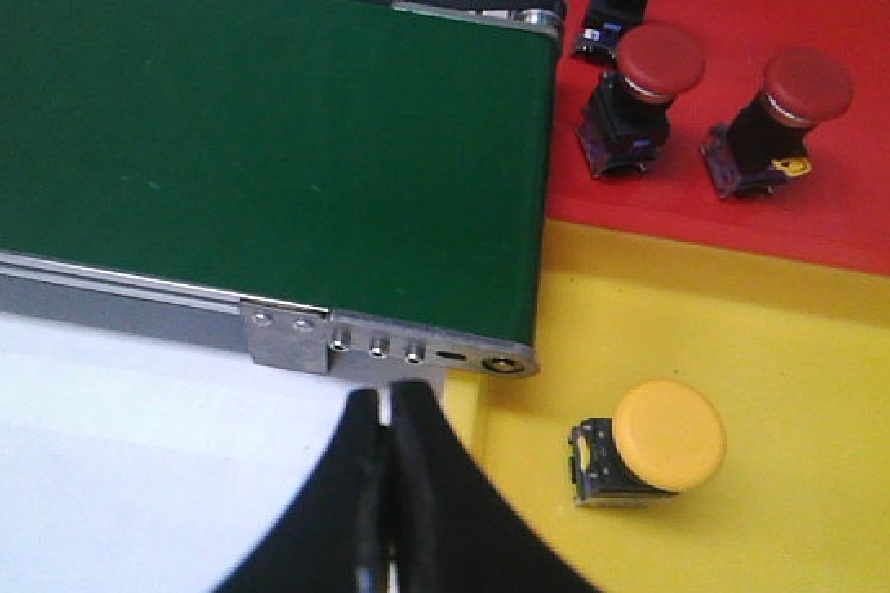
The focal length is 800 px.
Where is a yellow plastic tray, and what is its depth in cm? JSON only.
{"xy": [791, 546], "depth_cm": 33.6}
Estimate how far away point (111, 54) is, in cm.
34.4
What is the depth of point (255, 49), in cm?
35.0
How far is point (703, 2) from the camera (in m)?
0.47
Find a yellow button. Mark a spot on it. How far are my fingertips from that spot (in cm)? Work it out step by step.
Where the fingertips would meet: pixel (402, 450), depth ≈ 11.7 cm
Yellow button: pixel (668, 432), depth ≈ 27.7 cm
Ahead = object depth − fingertip depth = 27.7 − 11.7 = 16.0 cm
Right of the fingertips ≈ 9.5 cm
Down from the fingertips ≈ 3.7 cm
Total distance = √(ahead² + right² + down²) = √(16.0² + 9.5² + 3.7²) = 19.0 cm
